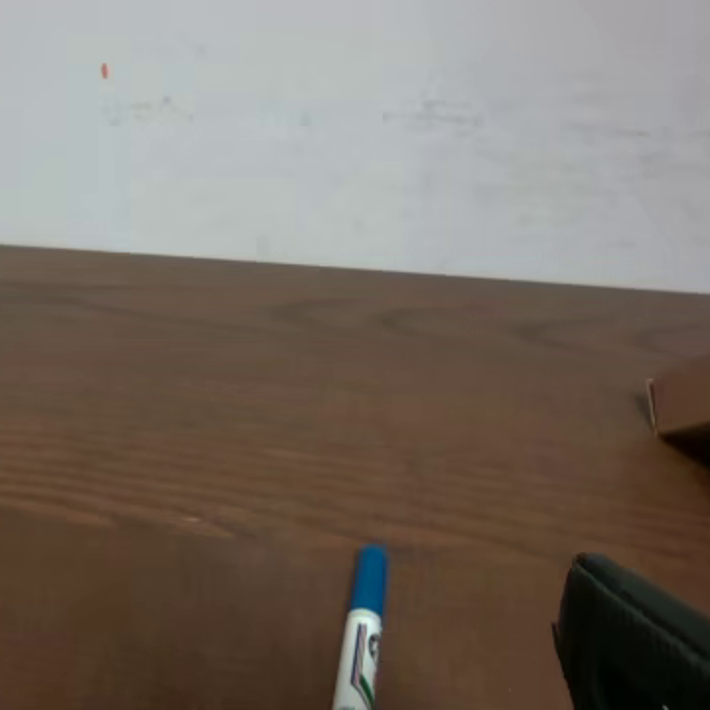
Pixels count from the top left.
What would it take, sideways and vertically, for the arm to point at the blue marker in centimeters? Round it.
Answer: right 4 / down 15
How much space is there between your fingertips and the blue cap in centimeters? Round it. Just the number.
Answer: 23
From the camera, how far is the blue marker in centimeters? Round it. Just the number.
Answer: 27
